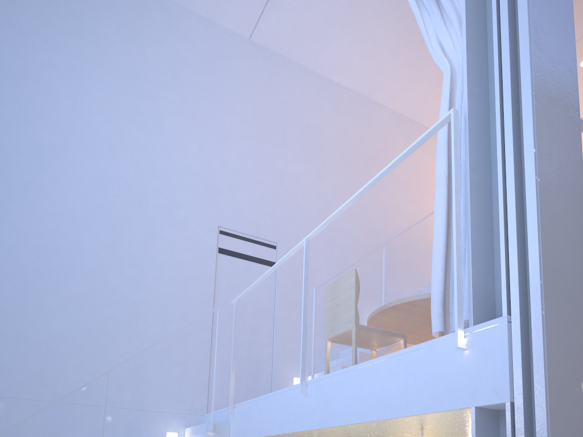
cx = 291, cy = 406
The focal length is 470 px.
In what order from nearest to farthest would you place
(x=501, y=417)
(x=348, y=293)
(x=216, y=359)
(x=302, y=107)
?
(x=501, y=417)
(x=348, y=293)
(x=216, y=359)
(x=302, y=107)

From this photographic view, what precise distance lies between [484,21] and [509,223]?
579 mm

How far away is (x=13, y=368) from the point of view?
2.09 m

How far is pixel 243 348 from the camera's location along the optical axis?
2630 millimetres

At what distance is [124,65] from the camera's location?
8.16ft

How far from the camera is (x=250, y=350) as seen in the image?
2647 mm

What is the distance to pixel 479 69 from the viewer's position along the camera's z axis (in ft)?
3.45

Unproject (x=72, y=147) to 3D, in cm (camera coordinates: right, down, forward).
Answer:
(-108, -128, 232)

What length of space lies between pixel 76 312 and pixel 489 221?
1.90 m

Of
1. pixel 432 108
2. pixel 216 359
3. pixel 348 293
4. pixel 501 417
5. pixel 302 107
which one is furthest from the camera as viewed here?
pixel 432 108

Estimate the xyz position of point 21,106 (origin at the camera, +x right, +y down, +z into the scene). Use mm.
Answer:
(-1284, -1430, 2226)

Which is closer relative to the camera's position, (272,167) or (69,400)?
(69,400)

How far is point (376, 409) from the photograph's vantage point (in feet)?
3.93

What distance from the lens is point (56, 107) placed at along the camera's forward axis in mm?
2301

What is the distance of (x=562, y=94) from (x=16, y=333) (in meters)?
2.15

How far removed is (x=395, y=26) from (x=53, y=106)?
2.00 m

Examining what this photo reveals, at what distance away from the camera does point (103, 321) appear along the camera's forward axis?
229cm

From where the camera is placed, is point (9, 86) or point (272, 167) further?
point (272, 167)

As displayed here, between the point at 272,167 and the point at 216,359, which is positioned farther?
the point at 272,167

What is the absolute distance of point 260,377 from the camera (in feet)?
8.72

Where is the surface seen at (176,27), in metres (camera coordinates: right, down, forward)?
(-0.65, -2.15, 2.66)

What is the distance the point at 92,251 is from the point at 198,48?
1.44 metres

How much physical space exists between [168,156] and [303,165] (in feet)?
2.84
